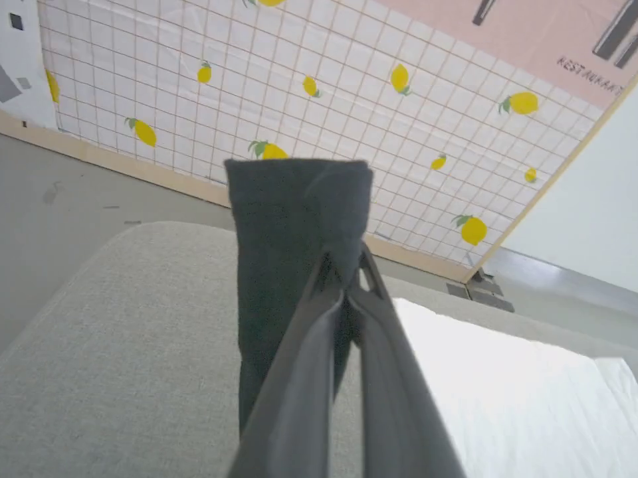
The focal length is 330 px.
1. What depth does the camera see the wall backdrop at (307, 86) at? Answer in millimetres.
Somewhere near 731 mm.
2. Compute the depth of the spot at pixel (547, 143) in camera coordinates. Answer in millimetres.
About 748 mm.
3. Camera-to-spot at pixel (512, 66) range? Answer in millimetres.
The spot at pixel (512, 66) sits about 656 mm away.
